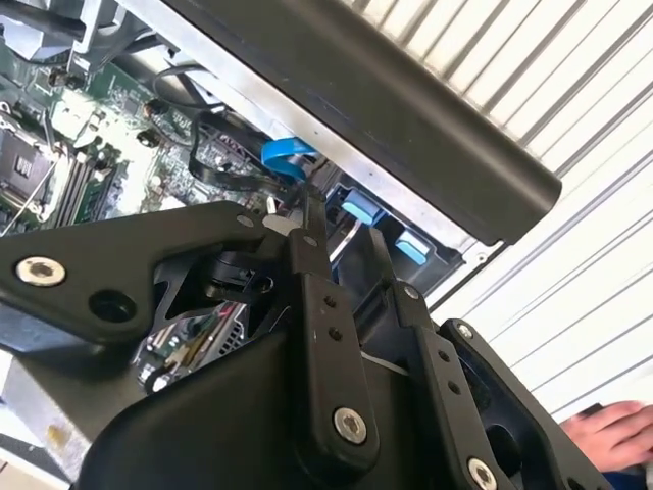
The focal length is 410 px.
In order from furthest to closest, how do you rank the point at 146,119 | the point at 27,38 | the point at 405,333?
1. the point at 146,119
2. the point at 27,38
3. the point at 405,333

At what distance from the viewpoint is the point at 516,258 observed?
0.35 meters

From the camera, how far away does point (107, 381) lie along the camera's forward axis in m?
0.07

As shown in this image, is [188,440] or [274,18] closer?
[188,440]

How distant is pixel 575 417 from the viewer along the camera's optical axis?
1.834 ft

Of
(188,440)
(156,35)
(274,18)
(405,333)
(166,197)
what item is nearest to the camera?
(188,440)

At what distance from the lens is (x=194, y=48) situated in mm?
158

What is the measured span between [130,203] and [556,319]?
16.26 inches

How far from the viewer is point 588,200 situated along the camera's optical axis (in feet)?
1.04

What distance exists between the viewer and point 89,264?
0.237 ft

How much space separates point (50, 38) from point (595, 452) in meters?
0.76

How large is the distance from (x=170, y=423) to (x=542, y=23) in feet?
1.03

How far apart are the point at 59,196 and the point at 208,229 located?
36.9 centimetres

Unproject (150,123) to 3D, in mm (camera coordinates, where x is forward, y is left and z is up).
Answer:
(336, 146, 100)

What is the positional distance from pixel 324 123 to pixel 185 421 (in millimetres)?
130

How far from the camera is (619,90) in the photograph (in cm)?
27.6

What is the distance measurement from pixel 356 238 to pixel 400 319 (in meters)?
0.05

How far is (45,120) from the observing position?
0.35m

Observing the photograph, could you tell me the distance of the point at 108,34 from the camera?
0.607ft

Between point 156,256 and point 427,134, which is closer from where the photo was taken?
point 156,256

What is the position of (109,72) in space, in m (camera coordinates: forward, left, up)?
(0.323, 0.174, 0.138)

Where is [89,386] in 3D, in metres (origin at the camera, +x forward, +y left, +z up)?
(0.066, 0.039, -0.024)

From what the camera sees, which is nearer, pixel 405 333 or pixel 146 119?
pixel 405 333
